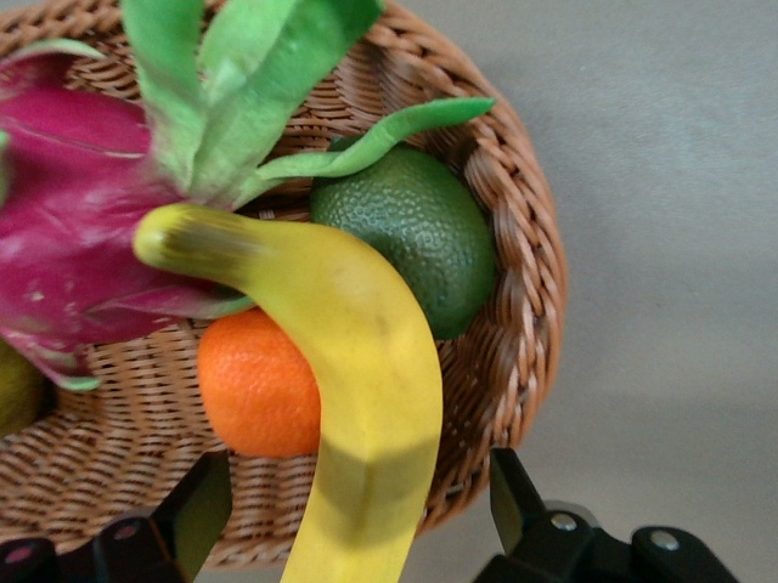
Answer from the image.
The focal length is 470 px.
Looking through the wrist camera, do I go up or down to face the banana @ (365, 401) head-on?
1) down
2) up
2
Give me the depth of the banana @ (365, 401).
1) 6.4 centimetres
2) 13.1 centimetres
3) 3.1 centimetres
4) 1.5 centimetres
2
How far do the fingertips need to slide left or right to match up with the banana @ (365, 401) in centimeters?
Right by 0.3 centimetres
